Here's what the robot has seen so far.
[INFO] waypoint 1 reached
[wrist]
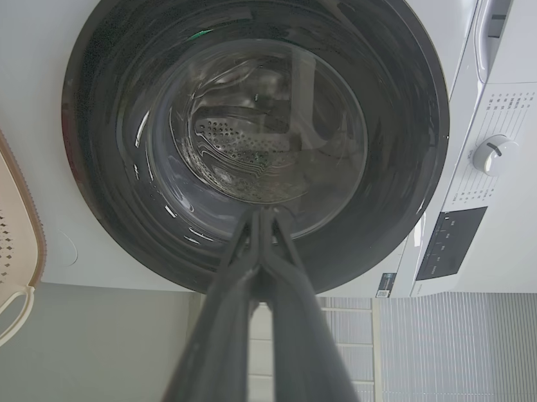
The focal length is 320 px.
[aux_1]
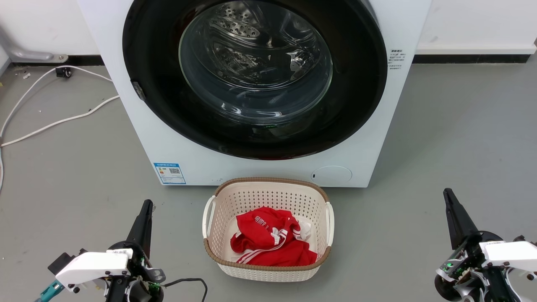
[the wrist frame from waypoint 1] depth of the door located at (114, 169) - 43.7cm
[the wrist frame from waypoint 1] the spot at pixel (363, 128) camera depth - 41.9cm
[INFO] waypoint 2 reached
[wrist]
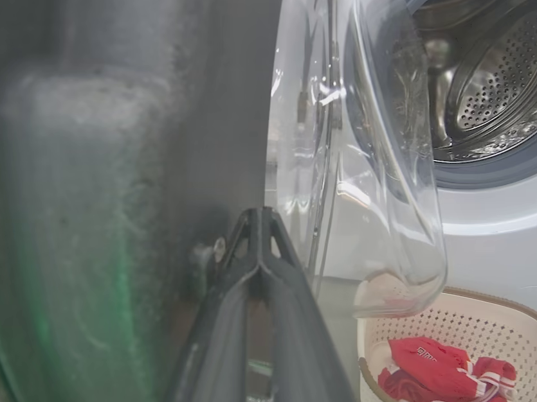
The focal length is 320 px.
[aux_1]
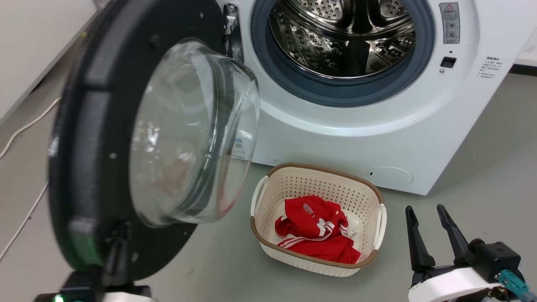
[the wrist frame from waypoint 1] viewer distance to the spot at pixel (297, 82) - 42.7cm
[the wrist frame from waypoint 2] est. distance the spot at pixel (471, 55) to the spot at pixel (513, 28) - 9.2cm
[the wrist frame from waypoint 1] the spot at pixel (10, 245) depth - 48.0cm
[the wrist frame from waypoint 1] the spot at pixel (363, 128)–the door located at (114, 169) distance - 34.4cm
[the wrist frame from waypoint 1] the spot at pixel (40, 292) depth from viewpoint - 67.8cm
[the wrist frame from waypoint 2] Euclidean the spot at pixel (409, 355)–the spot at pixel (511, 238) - 26.3cm
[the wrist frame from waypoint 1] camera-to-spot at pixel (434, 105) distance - 37.0cm
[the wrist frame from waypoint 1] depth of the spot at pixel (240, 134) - 49.1cm
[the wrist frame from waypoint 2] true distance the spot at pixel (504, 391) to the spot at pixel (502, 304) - 13.6cm
